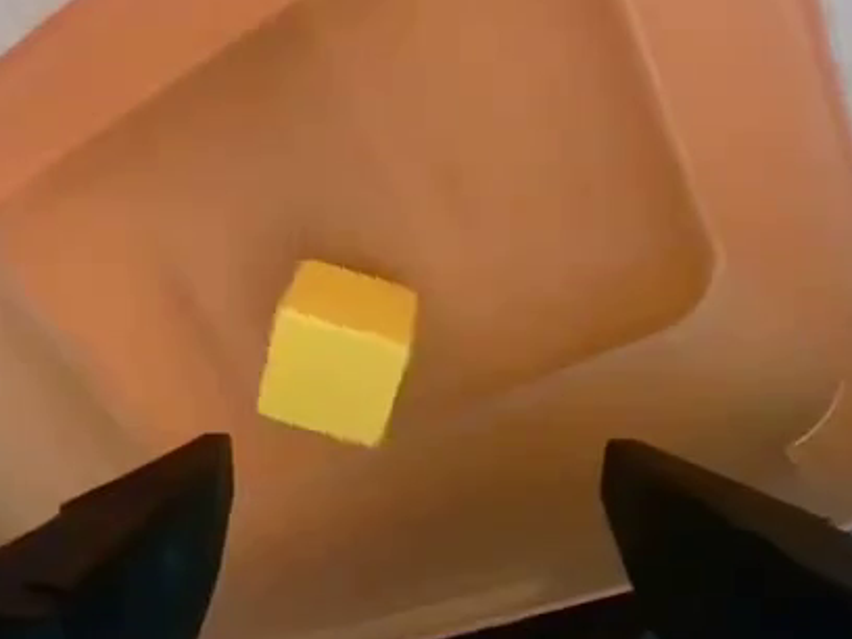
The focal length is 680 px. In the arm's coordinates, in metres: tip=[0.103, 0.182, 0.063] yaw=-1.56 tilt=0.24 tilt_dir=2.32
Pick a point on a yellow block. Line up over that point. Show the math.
Yellow block: pixel (343, 330)
Going straight down, the gripper lands at: (457, 273)
Error right in the picture ≈ -0.022 m
Error up in the picture ≈ 0.000 m
Picture right, in the arm's axes = (cos(yaw), sin(yaw)) = (cos(-1.56), sin(-1.56)) = (0.011, -1.000)
Picture up, in the arm's axes = (-sin(yaw), cos(yaw)) = (1.000, 0.011)
Move = error right × picture right + error up × picture up = -0.022 × (0.011, -1.000) + 0.000 × (1.000, 0.011) = (0.000, 0.022) m
New position = tip + move = (0.103, 0.182) + (0.000, 0.022) = (0.103, 0.204) m
Distance to move = √(0.000² + 0.022²) = 0.022 m
Lined up before the move (within 0.02 m)? 0.022 ≥ 0.02, so no
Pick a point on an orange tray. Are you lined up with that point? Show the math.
Orange tray: pixel (533, 136)
Going straight down, the gripper lands at: (457, 273)
Error right in the picture ≈ 0.014 m
Error up in the picture ≈ 0.034 m
Picture right, in the arm's axes = (cos(yaw), sin(yaw)) = (cos(-1.56), sin(-1.56)) = (0.011, -1.000)
Picture up, in the arm's axes = (-sin(yaw), cos(yaw)) = (1.000, 0.011)
Move = error right × picture right + error up × picture up = 0.014 × (0.011, -1.000) + 0.034 × (1.000, 0.011) = (0.034, -0.014) m
New position = tip + move = (0.103, 0.182) + (0.034, -0.014) = (0.137, 0.168) m
Distance to move = √(0.034² + (-0.014)²) = 0.037 m
Lined up (within 0.02 m)? 0.037 ≥ 0.02, so no
